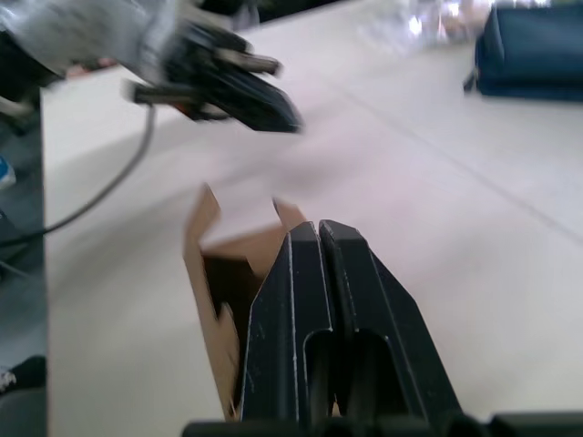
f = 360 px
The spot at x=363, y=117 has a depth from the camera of 39.9 cm.
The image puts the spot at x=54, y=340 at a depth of 24.5 cm.
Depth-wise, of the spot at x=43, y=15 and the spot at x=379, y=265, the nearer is the spot at x=379, y=265.
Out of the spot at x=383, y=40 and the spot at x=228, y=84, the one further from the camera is the spot at x=383, y=40.
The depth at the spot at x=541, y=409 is 18.0 cm.
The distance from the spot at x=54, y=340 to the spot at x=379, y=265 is 26.4 cm.
